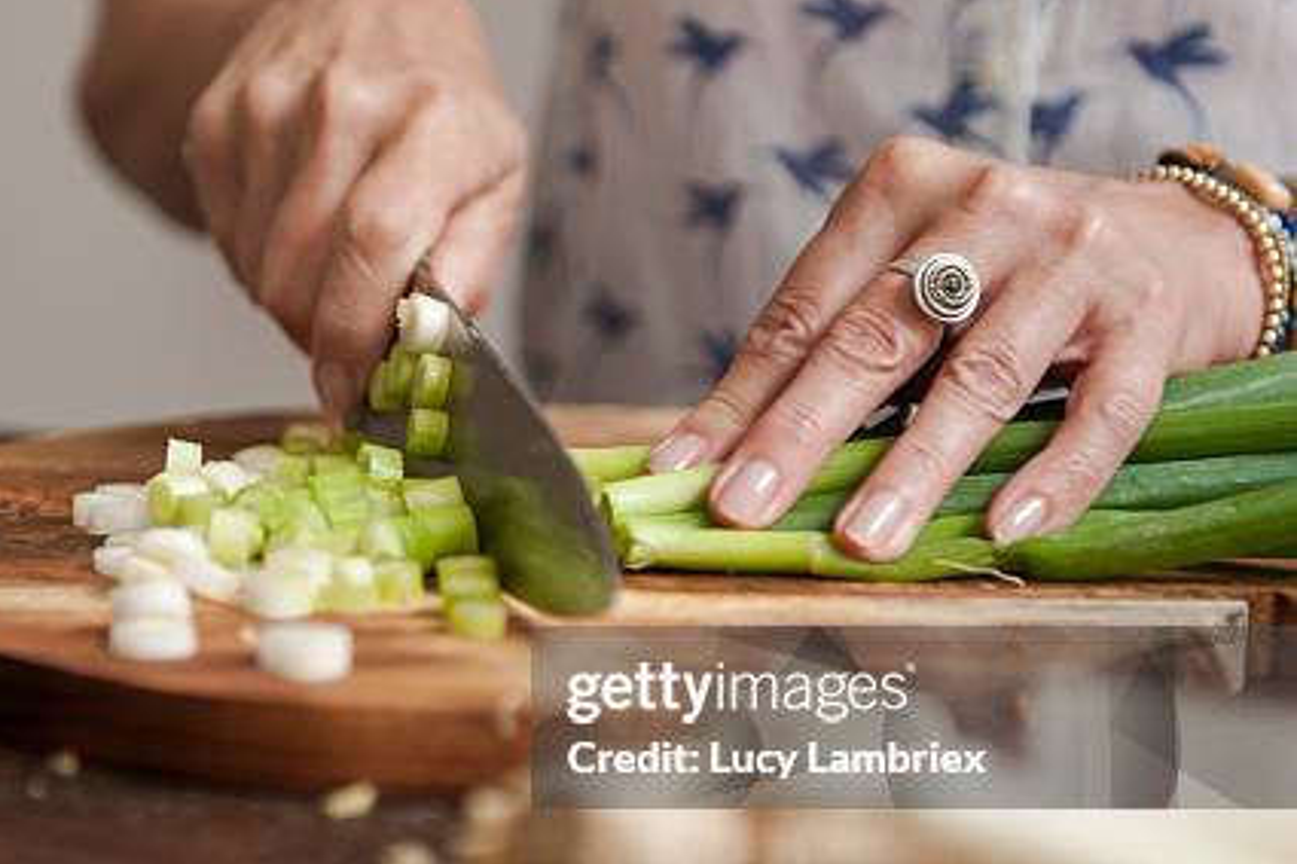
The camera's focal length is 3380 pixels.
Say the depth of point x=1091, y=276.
roughly 86.0 cm
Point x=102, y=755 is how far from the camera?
roughly 69.8 cm
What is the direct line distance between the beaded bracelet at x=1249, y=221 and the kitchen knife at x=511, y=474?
roughly 23.8 cm
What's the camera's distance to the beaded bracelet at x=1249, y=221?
roughly 89.7 cm
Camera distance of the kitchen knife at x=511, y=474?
roughly 79.0 cm
